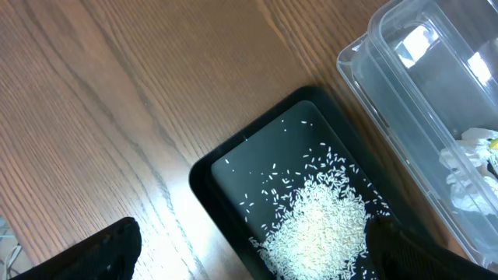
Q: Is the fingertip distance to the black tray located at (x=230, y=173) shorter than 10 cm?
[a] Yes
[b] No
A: [b]
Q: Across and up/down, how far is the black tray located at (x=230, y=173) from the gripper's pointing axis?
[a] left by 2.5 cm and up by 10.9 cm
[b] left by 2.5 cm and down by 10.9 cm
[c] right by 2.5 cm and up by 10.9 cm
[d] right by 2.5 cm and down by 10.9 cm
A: [b]
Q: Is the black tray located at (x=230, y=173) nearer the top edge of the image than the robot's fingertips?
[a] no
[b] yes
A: [b]
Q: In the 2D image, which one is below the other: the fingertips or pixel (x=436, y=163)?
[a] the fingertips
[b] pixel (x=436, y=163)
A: [a]
